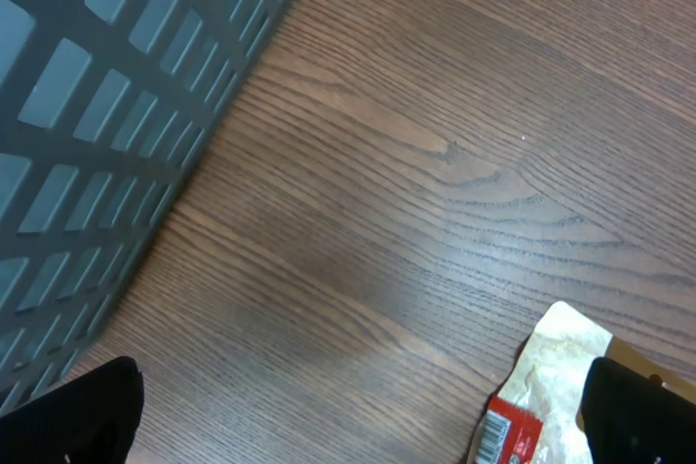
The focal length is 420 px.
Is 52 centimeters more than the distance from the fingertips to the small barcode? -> yes
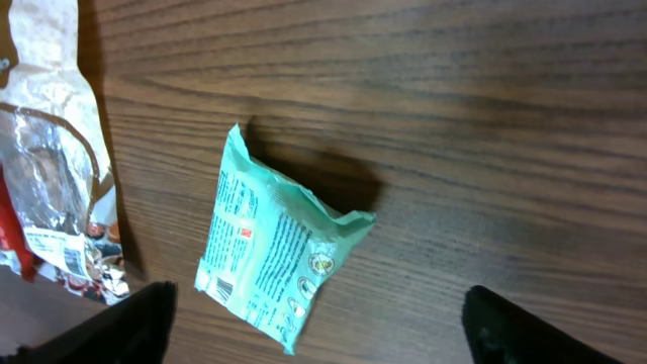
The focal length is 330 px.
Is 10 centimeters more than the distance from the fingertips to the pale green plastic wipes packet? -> yes
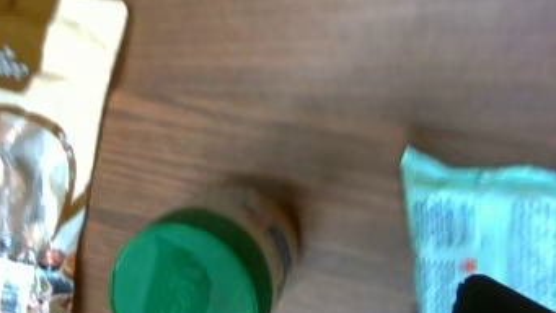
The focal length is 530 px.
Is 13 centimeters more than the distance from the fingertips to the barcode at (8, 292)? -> no
